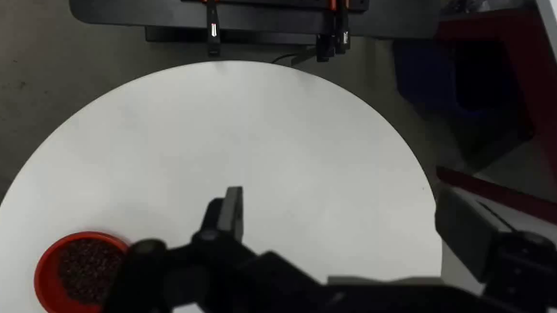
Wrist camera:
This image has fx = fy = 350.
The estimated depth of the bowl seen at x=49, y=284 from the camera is 617 millimeters.
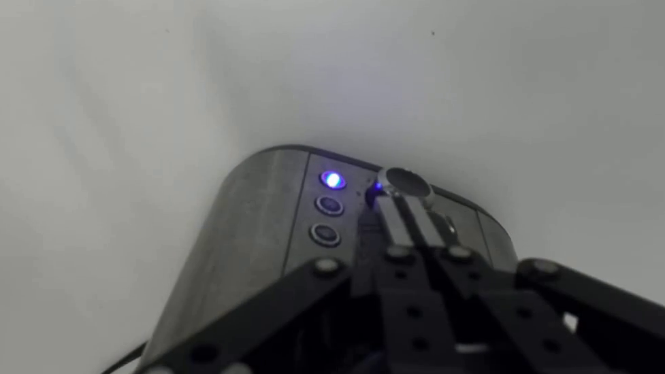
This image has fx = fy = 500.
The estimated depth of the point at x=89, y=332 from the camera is 317 millimeters.
